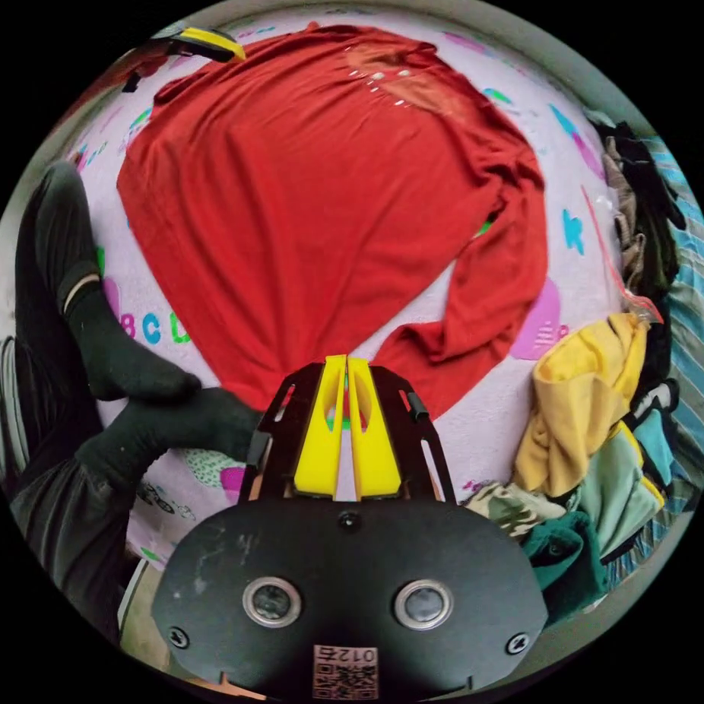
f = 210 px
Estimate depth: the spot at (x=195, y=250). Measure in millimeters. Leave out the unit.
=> 184
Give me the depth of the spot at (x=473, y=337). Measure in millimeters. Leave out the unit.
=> 217
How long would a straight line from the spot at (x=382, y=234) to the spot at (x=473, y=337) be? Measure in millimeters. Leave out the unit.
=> 148
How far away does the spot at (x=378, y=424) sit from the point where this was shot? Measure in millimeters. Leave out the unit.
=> 79
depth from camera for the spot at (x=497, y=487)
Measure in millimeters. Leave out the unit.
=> 265
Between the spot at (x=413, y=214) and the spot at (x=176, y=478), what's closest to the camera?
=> spot at (x=413, y=214)
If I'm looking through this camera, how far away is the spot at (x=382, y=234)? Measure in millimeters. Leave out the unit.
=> 195
